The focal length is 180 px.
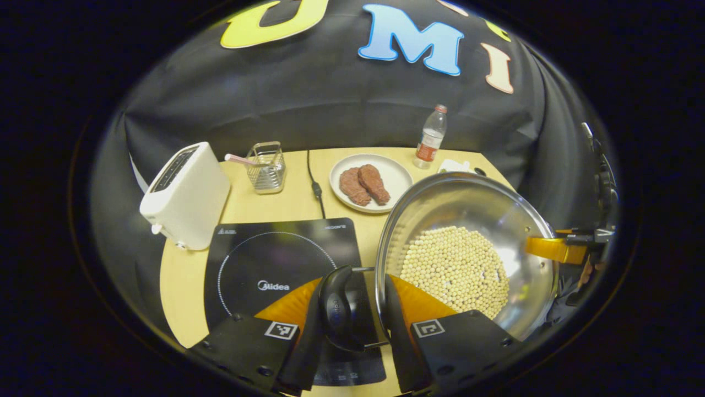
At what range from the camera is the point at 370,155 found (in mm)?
485

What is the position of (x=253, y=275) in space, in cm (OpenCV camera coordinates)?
(-15.0, 13.2, 21.6)

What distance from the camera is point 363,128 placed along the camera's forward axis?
51.5cm

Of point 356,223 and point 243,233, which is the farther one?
point 356,223

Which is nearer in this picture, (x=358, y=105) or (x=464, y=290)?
(x=464, y=290)

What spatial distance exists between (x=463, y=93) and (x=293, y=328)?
0.736 metres

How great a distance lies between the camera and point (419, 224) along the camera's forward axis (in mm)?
213

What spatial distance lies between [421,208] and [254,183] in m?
0.360

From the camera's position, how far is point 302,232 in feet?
0.926

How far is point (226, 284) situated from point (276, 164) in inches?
12.55

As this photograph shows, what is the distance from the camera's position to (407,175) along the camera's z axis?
1.466ft

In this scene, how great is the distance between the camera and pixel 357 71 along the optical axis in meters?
0.355

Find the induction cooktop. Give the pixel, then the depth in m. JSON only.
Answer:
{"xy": [281, 275], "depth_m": 0.225}

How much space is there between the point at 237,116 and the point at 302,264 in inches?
18.88

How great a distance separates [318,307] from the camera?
93 millimetres

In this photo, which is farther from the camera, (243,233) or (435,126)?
(435,126)

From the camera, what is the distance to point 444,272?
0.183 metres

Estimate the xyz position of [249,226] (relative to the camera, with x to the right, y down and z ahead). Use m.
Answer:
(-0.185, 0.055, 0.277)
